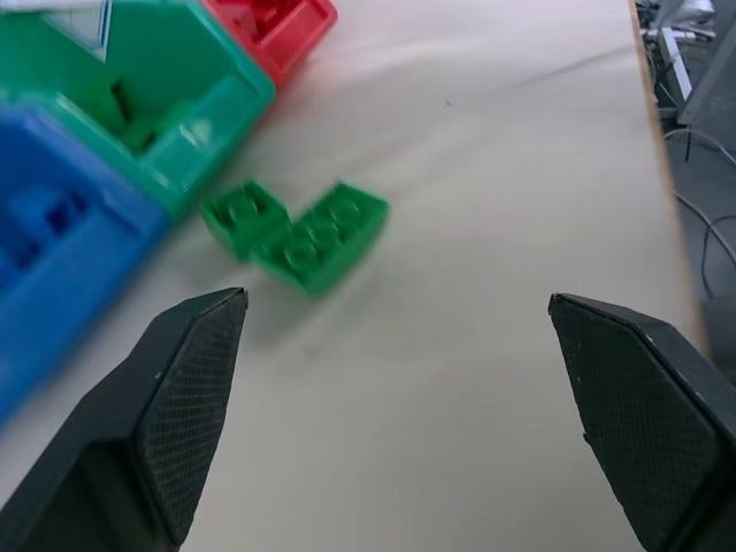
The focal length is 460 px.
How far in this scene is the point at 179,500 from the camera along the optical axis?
0.066 meters

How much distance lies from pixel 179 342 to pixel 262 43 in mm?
262

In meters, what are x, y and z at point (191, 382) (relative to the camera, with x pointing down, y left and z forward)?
(0.016, 0.027, 0.071)

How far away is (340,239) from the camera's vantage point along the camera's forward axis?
20.0 cm

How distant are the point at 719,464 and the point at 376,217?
0.159 meters

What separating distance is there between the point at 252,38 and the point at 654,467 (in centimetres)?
30.1

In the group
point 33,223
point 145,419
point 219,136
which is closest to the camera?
point 145,419

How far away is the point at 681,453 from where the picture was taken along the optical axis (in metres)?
0.062

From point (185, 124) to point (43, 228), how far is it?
8.0 centimetres

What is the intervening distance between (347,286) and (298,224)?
1.41 inches

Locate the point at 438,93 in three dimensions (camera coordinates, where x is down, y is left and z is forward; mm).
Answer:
(-120, -46, 294)

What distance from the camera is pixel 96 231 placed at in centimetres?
18.0

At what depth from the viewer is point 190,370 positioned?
2.76 inches

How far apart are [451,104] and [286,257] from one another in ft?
0.527

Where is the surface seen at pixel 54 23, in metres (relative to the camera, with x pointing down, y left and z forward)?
(-0.157, 0.193, 0.276)

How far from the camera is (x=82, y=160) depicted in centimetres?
18.1

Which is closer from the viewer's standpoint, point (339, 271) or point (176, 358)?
point (176, 358)

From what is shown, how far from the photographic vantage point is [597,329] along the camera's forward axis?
85mm

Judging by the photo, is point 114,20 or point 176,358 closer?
point 176,358

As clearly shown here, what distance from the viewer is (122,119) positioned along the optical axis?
280mm

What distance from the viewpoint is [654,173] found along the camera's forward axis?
0.227 m

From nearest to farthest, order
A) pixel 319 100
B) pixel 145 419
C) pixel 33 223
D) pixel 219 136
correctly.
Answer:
pixel 145 419
pixel 33 223
pixel 219 136
pixel 319 100

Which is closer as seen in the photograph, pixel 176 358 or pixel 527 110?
pixel 176 358
